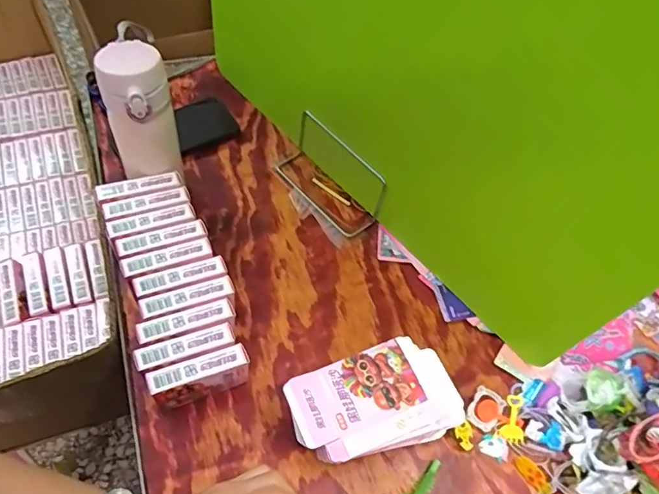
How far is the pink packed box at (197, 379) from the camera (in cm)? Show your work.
Endpoints: (150, 393), (249, 361)
Real size: about 10.2 cm
Size in the image = sqrt((249 - 150)^2 + (393 - 361)^2) = 104 px
Focal length: about 500 px
Depth = focal length * real size / size in the image = 500 * 10.2 / 104 = 49.0 cm
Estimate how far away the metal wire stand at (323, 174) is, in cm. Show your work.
Endpoints: (305, 110), (354, 237)
Real size: about 17.1 cm
Size in the image = sqrt((354 - 305)^2 + (237 - 110)^2) = 136 px
Depth = focal length * real size / size in the image = 500 * 17.1 / 136 = 62.9 cm
